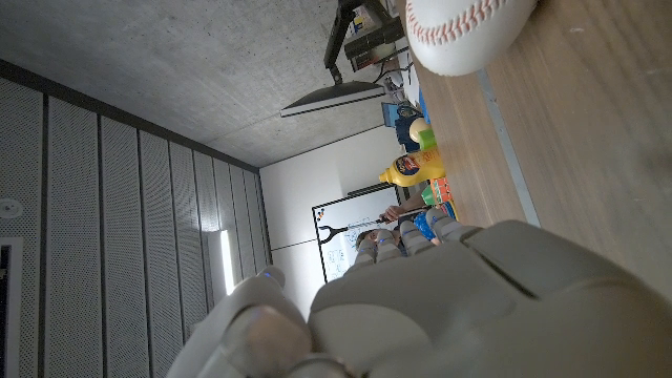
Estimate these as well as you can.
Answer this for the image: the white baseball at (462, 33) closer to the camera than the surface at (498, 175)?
yes
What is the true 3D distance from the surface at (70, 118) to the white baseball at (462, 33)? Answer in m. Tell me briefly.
Estimated: 1.77 m.
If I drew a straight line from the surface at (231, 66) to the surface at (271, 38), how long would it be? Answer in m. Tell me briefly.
0.28 m or so.
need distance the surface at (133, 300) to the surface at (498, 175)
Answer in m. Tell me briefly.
Around 1.67 m, point to point.
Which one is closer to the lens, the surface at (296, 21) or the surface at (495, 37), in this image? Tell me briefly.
Going with the surface at (495, 37).
